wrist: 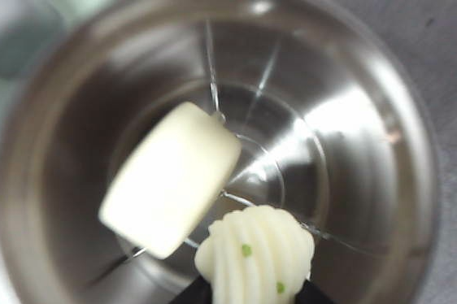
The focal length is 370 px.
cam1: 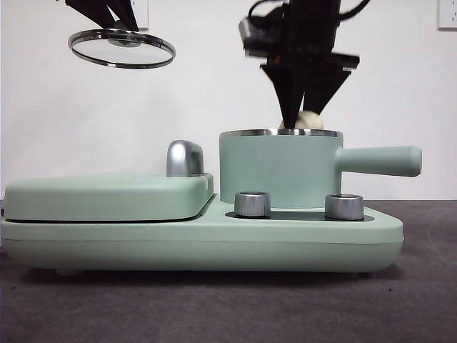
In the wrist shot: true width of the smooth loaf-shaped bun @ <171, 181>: 36 mm
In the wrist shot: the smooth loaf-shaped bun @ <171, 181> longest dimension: 62 mm
